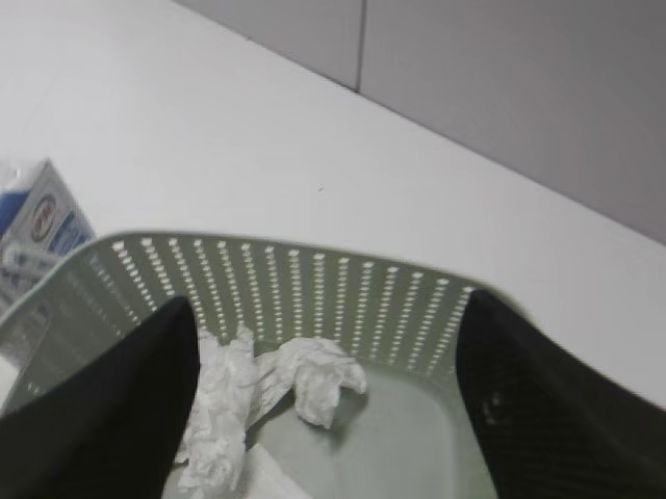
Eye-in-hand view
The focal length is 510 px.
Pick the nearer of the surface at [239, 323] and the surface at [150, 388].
surface at [150, 388]
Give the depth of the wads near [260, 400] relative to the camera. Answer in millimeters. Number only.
260
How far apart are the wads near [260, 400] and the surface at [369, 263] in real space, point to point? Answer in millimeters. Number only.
98
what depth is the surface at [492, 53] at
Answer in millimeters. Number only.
316
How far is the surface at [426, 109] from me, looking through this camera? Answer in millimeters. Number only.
384
